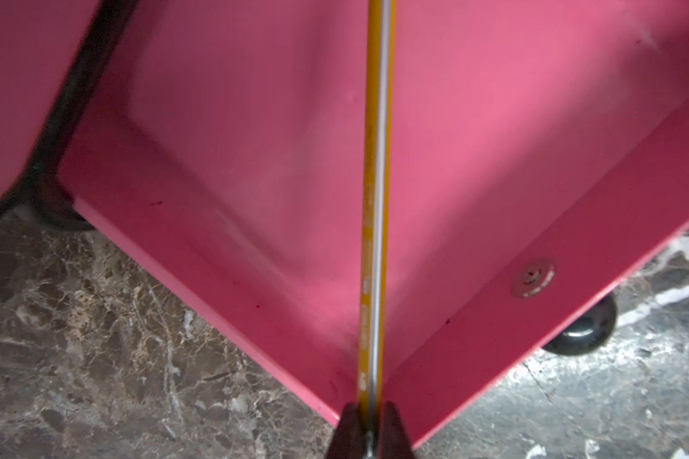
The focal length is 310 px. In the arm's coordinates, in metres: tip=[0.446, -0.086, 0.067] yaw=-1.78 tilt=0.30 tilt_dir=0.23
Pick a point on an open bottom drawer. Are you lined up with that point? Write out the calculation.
Open bottom drawer: at (533, 115)
Going straight down, the gripper lands at: (381, 347)
Gap right in the picture ≈ 0.053 m
Gap up in the picture ≈ 0.089 m
Picture right, in the arm's axes = (cos(yaw), sin(yaw)) = (cos(-1.78), sin(-1.78)) = (-0.208, -0.978)
Picture up, in the arm's axes = (-sin(yaw), cos(yaw)) = (0.978, -0.208)
Move = gap right × picture right + gap up × picture up = 0.053 × (-0.208, -0.978) + 0.089 × (0.978, -0.208) = (0.076, -0.070) m
New position = tip + move = (0.446, -0.086) + (0.076, -0.070) = (0.522, -0.156) m
Distance to move = √(0.076² + (-0.070)²) = 0.103 m
Lined up (within 0.02 m)? 0.103 ≥ 0.02, so no
